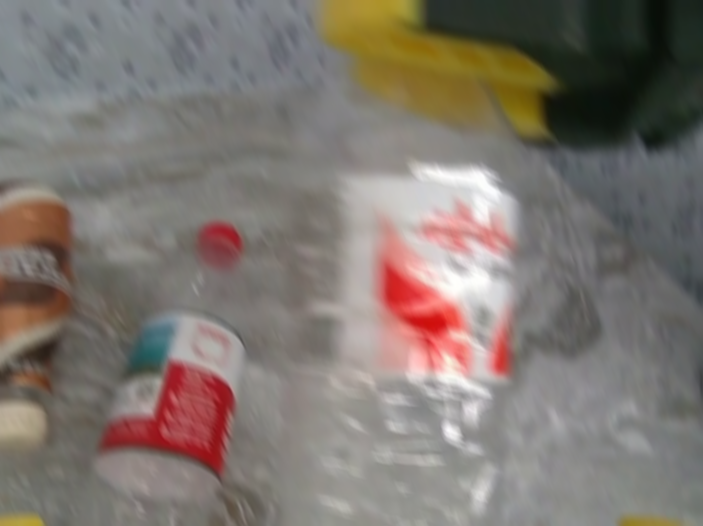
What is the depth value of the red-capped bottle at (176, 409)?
Around 28.8 cm.

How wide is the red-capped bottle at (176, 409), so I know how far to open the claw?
Maybe 6.2 cm.

